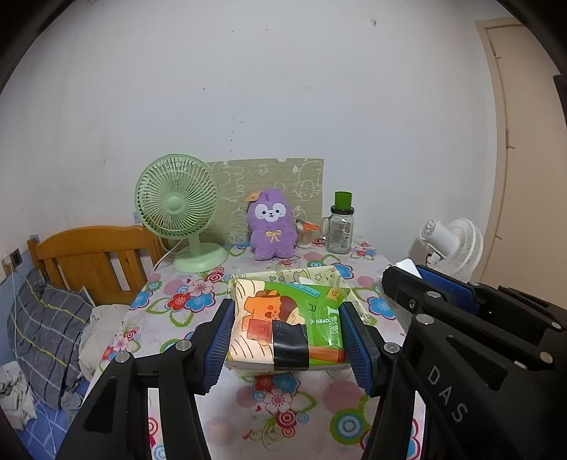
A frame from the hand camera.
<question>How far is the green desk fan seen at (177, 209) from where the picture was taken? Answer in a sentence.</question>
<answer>From the lens, the green desk fan seen at (177, 209) is about 45.0 cm away.</answer>
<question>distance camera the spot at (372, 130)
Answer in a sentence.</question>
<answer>The distance from the camera to the spot at (372, 130) is 64.8 cm.</answer>
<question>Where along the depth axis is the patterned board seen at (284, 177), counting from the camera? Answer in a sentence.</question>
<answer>Looking through the camera, the patterned board seen at (284, 177) is about 68.5 cm away.</answer>
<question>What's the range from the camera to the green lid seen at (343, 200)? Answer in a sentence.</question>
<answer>The distance between the lens and the green lid seen at (343, 200) is 60.4 cm.</answer>
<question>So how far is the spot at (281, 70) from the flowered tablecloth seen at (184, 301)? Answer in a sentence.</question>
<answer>The straight-line distance between the spot at (281, 70) and the flowered tablecloth seen at (184, 301) is 72.3 cm.</answer>
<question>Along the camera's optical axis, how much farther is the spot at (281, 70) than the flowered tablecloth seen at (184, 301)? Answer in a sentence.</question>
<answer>Along the optical axis, the spot at (281, 70) lies beyond the flowered tablecloth seen at (184, 301) by 7.3 cm.</answer>
